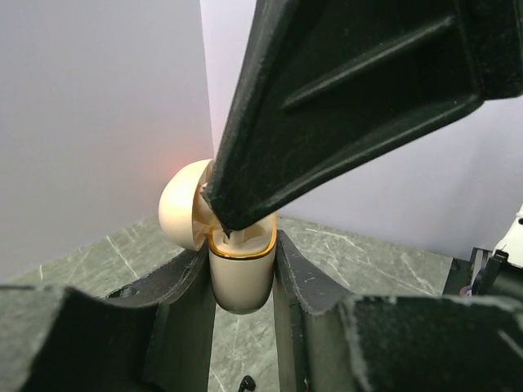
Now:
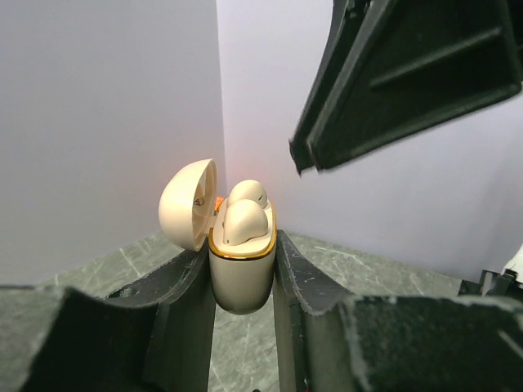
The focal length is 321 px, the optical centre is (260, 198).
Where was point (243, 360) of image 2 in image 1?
[234, 346]
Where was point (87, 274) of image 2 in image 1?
[73, 264]
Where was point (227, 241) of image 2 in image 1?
moved
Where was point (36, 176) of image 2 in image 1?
[12, 164]
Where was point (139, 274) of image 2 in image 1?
[127, 263]
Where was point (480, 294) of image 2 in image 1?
[471, 273]
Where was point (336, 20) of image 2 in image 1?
moved
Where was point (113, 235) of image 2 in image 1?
[98, 223]
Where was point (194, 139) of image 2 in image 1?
[180, 121]
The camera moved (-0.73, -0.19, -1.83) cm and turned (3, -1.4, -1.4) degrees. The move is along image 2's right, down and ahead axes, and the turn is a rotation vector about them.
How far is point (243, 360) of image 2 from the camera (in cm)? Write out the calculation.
Same point in image 1: (234, 346)
Lens distortion: small
With the camera's turn undone = (234, 346) rotated by (-3, 1.4, 1.4) degrees = (237, 366)
Parallax in x = 237 − 243 = -6 px, too small to triangulate
Depth ≈ 45.8 cm
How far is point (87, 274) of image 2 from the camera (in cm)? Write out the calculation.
Same point in image 1: (73, 264)
Lens distortion: small
With the camera's turn undone = (73, 264) rotated by (-3, 1.4, 1.4) degrees = (79, 276)
Parallax in x = 79 − 87 = -8 px, too small to triangulate
Depth ≈ 68.9 cm
